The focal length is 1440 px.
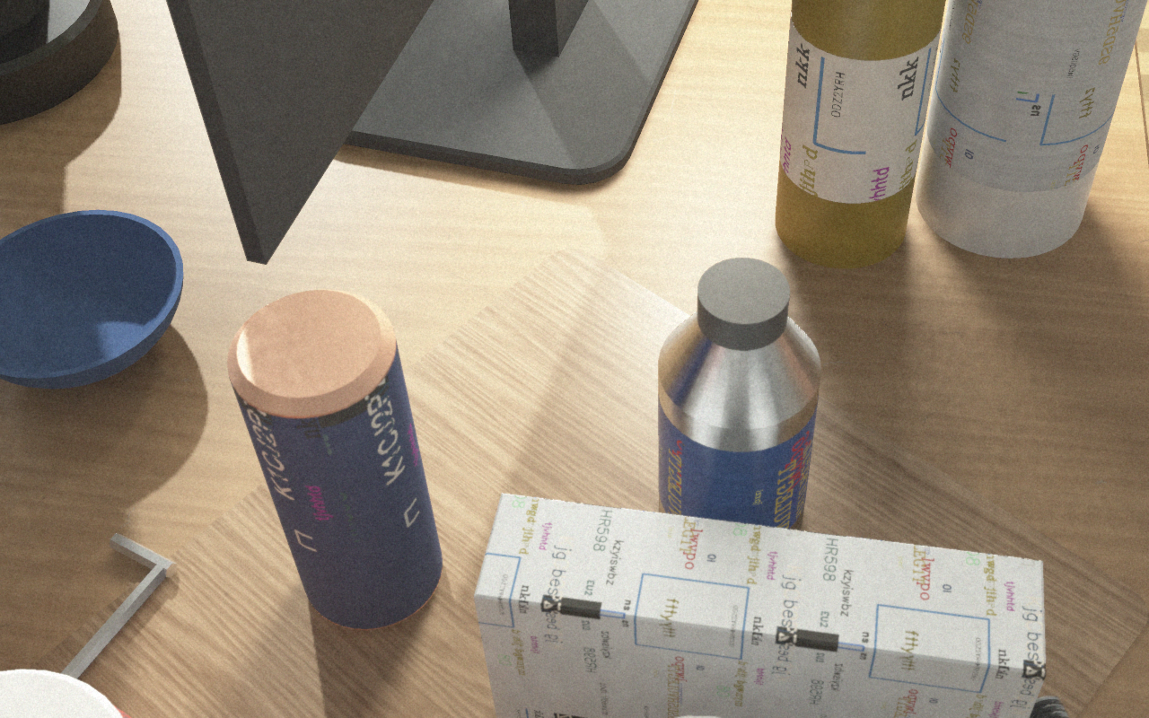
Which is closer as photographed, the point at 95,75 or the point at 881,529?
the point at 881,529

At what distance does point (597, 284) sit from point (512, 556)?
8.79 inches

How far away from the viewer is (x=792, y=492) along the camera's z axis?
1.702ft

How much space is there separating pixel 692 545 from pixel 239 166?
202mm

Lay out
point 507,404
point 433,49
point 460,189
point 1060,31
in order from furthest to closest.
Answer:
1. point 433,49
2. point 460,189
3. point 507,404
4. point 1060,31

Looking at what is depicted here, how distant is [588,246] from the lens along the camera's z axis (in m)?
0.66

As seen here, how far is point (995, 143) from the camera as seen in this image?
23.63 inches

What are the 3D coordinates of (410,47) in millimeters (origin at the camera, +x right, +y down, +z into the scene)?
(-86, -163, 752)

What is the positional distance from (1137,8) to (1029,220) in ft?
0.34

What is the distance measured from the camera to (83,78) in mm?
751

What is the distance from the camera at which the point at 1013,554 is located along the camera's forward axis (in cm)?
54.3

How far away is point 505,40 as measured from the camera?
0.75m

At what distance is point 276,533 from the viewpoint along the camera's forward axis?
22.25 inches

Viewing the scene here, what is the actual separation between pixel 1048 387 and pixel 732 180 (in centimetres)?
18.0

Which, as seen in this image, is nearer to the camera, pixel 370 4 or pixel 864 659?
pixel 864 659

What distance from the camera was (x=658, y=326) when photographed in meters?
0.63

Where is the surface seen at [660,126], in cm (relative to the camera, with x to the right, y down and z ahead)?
(4.3, -11.6, 71.6)
